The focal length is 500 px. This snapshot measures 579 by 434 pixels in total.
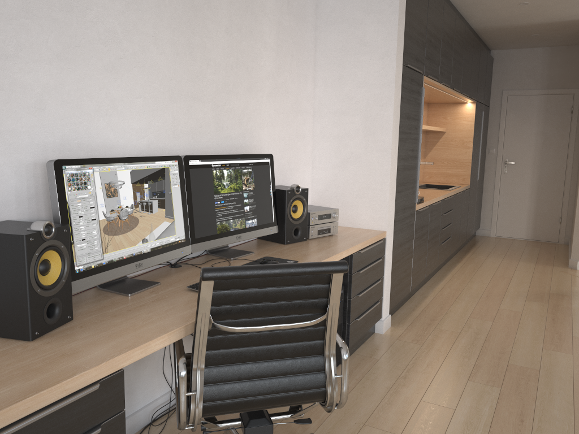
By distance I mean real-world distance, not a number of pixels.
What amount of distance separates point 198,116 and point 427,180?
4709 millimetres

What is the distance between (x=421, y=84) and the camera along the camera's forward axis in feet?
12.9

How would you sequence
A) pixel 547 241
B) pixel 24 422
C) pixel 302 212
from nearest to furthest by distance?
pixel 24 422, pixel 302 212, pixel 547 241

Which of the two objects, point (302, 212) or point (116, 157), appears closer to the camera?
point (116, 157)

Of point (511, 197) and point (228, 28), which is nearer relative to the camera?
point (228, 28)

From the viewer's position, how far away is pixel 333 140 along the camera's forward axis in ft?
11.9

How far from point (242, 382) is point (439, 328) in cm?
244

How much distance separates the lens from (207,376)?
1.64 meters

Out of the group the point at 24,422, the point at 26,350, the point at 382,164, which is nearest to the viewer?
the point at 24,422

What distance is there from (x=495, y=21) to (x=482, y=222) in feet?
10.2

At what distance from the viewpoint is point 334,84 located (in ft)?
11.7

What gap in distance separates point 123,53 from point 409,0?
2220 millimetres

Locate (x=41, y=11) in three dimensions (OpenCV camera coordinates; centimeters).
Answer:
(-87, -72, 175)

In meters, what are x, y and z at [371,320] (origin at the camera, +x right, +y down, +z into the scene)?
(0.55, 0.70, 3.39)

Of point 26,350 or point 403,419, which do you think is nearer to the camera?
point 26,350

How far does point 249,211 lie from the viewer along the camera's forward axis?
2.73 meters

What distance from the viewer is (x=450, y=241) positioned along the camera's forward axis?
5.60 metres

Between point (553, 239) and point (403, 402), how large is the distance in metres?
5.48

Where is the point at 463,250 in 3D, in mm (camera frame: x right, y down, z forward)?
(2267, 430, 6518)

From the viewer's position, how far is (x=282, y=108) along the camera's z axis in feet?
10.7

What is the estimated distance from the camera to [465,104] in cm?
630

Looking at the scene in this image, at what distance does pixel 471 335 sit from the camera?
11.9ft

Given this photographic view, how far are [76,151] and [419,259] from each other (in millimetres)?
3223
